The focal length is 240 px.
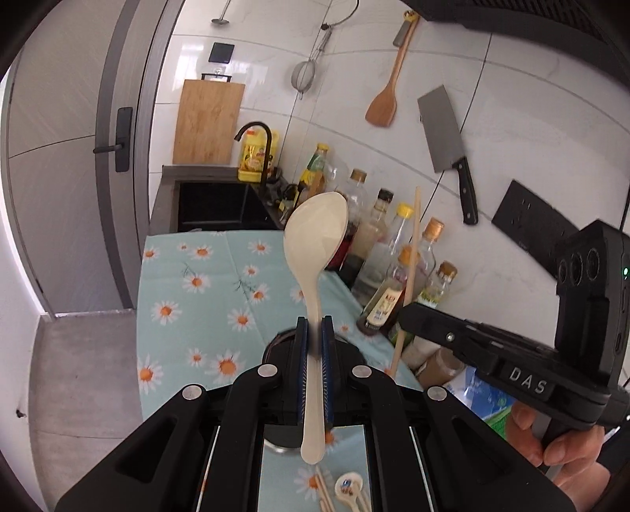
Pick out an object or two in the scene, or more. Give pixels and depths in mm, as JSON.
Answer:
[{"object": "cleaver", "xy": [449, 149], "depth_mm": 375}, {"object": "cream spoon", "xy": [315, 236], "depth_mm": 106}]

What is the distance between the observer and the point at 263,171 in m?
0.92

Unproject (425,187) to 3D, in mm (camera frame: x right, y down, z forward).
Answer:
(225, -158, 453)

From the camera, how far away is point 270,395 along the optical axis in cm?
7.1

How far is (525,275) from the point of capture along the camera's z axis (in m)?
0.29

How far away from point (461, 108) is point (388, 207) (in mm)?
287

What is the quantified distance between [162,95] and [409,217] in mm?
979

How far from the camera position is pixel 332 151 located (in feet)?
2.34

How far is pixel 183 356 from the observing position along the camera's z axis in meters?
0.33

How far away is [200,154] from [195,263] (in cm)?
60.7

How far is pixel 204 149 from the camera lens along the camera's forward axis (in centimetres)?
84.8

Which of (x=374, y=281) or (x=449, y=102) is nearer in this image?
(x=449, y=102)

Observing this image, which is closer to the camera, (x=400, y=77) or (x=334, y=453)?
(x=334, y=453)

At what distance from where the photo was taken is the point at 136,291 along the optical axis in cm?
112.6

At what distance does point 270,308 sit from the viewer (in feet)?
1.55

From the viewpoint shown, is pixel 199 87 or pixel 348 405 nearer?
pixel 348 405

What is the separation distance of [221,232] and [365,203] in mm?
385

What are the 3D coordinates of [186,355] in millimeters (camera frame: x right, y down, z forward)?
(-208, 148, 330)
